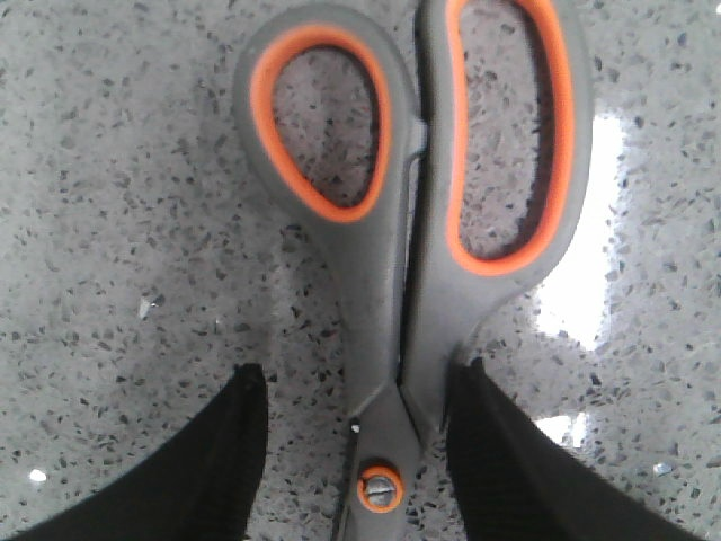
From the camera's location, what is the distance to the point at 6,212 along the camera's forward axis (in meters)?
0.143

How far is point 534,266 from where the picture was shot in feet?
0.399

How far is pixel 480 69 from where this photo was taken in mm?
127

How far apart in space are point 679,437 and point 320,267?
91 mm

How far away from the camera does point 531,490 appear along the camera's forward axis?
7.2cm

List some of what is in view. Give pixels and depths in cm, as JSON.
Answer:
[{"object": "orange pivot screw", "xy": [381, 488], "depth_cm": 13.0}, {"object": "scissors", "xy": [374, 271], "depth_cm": 12.8}]

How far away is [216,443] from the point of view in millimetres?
81

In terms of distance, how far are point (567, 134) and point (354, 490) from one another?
0.094 m

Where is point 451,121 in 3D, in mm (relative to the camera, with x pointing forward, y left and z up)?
(120, -19, 27)

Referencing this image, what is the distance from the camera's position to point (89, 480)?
146 mm

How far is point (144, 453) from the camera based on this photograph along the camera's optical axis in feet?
0.471

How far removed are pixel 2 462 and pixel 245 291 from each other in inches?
3.22

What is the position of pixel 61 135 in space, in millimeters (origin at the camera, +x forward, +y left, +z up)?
(139, 74, 28)

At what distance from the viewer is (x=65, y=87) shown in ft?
0.453

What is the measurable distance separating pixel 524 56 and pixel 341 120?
0.043 meters

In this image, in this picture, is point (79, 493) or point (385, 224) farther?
point (79, 493)
